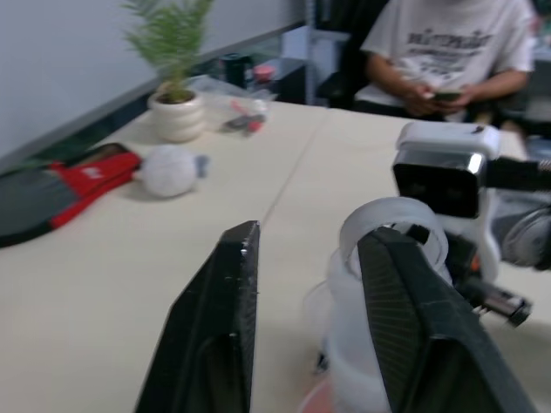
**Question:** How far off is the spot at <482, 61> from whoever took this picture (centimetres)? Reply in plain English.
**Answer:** That's 111.3cm.

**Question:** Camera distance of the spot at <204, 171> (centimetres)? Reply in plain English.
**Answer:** Close to 52.6cm.

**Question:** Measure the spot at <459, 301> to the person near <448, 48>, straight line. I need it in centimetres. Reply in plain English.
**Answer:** The distance is about 129.4cm.

